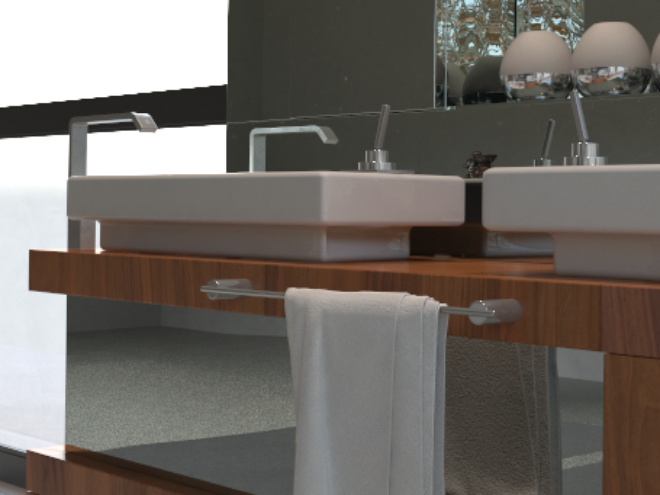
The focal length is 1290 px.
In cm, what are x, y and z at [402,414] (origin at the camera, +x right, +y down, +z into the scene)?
(9, 22, 171)

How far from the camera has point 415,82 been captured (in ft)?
7.90

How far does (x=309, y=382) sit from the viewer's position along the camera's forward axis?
182 centimetres

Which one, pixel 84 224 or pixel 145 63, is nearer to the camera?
pixel 84 224

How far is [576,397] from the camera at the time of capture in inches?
66.4

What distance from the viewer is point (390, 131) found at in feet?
8.13

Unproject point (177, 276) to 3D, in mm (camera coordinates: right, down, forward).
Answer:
(-262, 50, 2205)

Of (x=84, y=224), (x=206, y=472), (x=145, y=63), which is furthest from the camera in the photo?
(x=145, y=63)

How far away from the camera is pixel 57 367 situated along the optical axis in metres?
9.91

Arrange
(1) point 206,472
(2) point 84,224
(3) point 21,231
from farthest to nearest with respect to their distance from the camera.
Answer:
(3) point 21,231, (2) point 84,224, (1) point 206,472

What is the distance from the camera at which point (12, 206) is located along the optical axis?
6136mm

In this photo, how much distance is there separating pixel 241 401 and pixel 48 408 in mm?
7044

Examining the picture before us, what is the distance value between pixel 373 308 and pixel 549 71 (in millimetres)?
729

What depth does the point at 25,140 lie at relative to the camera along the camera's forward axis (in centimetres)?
608

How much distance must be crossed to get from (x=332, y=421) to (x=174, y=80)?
12.5 ft

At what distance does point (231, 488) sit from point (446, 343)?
548 millimetres

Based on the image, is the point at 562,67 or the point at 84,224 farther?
the point at 84,224

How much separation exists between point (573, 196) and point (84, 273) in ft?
3.48

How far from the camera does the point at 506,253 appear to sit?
2284 millimetres

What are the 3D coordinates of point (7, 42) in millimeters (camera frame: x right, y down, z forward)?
(-1584, -1006, 6223)

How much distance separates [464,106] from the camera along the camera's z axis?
2362 millimetres

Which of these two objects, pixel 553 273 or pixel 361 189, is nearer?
pixel 553 273

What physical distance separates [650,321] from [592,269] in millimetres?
196
